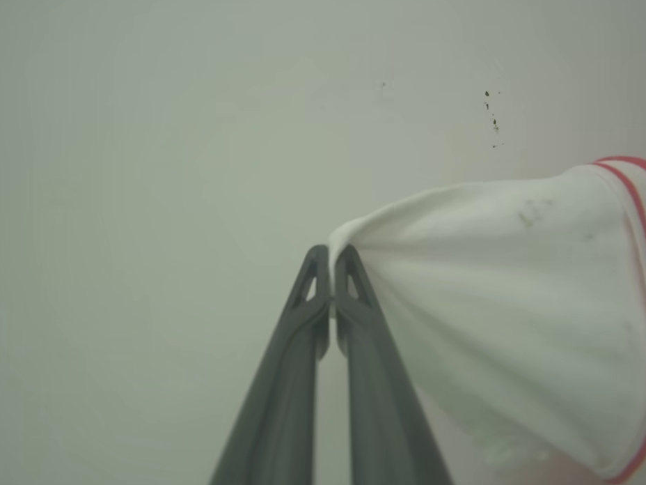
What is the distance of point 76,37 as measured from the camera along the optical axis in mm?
336

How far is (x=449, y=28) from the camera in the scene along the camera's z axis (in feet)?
1.124

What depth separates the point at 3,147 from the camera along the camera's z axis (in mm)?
341

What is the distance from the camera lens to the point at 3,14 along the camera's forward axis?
331mm

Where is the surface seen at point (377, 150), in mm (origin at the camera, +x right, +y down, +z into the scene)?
(50, -85, 310)

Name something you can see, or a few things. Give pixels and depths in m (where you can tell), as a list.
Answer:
- pale wall (113, 164): 0.349 m
- garment (516, 303)

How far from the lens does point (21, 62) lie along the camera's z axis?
0.336 m

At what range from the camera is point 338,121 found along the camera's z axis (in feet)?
1.052

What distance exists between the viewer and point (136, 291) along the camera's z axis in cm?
35.8

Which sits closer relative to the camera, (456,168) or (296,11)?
(456,168)

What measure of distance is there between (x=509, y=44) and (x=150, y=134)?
1.227 feet

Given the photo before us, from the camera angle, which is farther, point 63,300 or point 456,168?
point 63,300

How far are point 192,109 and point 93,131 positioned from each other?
0.330 ft

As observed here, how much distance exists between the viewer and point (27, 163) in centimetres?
34.3

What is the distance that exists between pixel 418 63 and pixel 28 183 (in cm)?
40.8

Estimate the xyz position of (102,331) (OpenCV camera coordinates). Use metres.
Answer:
(-0.221, 0.089, 0.355)

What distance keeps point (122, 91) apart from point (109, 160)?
2.80 inches
